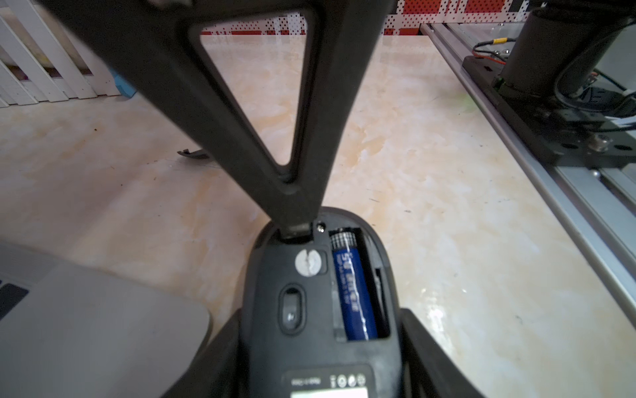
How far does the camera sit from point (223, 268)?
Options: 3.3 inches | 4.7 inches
4.7 inches
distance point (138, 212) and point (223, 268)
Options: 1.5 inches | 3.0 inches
3.0 inches
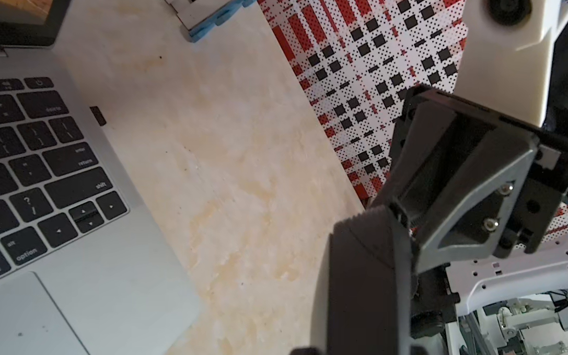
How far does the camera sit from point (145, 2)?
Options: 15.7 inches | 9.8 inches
15.7 inches
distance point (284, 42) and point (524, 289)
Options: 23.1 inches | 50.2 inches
23.1 inches
